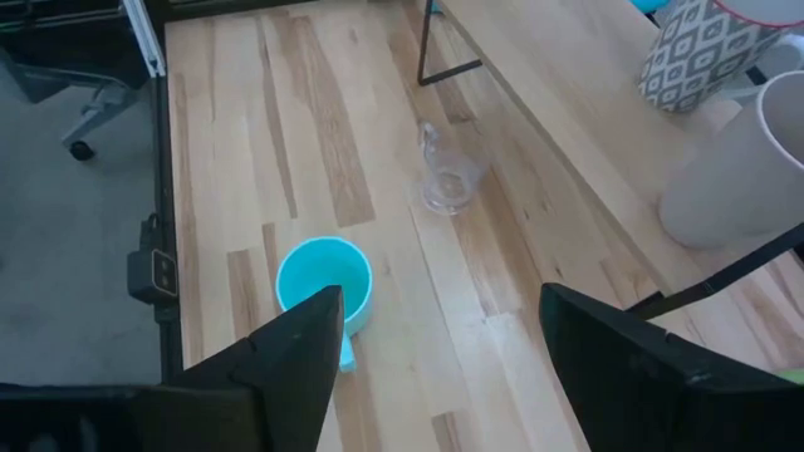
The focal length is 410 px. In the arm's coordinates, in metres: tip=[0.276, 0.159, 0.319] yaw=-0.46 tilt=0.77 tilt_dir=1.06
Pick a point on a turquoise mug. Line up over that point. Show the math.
Turquoise mug: at (324, 263)
Where the gripper would land: (398, 377)
Offset right in the picture ≈ -0.075 m
Offset up in the picture ≈ 0.104 m
Picture right, in the arm's axes = (cos(yaw), sin(yaw)) = (cos(-0.46), sin(-0.46)) = (0.896, -0.444)
Picture up, in the arm's axes = (-sin(yaw), cos(yaw)) = (0.444, 0.896)
Move = offset right × picture right + offset up × picture up = -0.075 × (0.896, -0.444) + 0.104 × (0.444, 0.896) = (-0.021, 0.126) m
Goal = tip + move = (0.276, 0.159) + (-0.021, 0.126) = (0.255, 0.285) m
Distance to move = √((-0.021)² + 0.126²) = 0.128 m
Lined up before moving (within 0.02 m)? 0.128 ≥ 0.02, so no
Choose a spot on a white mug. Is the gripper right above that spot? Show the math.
White mug: at (733, 200)
Where the gripper would land: (398, 377)
Offset right in the picture ≈ 0.212 m
Offset up in the picture ≈ 0.096 m
Picture right, in the arm's axes = (cos(yaw), sin(yaw)) = (cos(-0.46), sin(-0.46)) = (0.896, -0.444)
Picture up, in the arm's axes = (-sin(yaw), cos(yaw)) = (0.444, 0.896)
Move = offset right × picture right + offset up × picture up = 0.212 × (0.896, -0.444) + 0.096 × (0.444, 0.896) = (0.233, -0.008) m
Goal = tip + move = (0.276, 0.159) + (0.233, -0.008) = (0.509, 0.151) m
Distance to move = √(0.233² + (-0.008)²) = 0.233 m
Lined up (within 0.02 m)? 0.233 ≥ 0.02, so no
